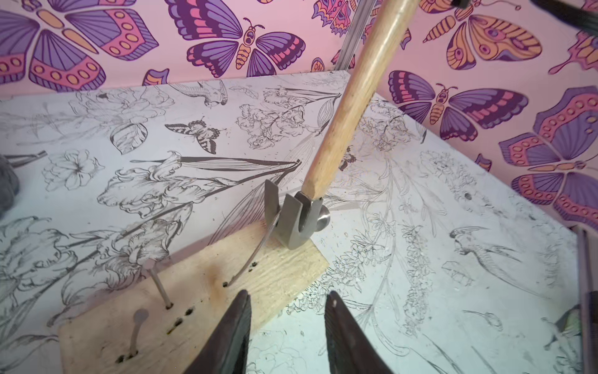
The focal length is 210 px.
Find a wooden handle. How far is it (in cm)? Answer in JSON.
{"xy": [327, 164], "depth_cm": 17.7}
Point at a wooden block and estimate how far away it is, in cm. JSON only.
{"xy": [94, 337], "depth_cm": 14.2}
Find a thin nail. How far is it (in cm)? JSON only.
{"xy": [142, 313], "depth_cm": 15.5}
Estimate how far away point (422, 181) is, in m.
0.434
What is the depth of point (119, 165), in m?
0.274
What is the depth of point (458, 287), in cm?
29.1
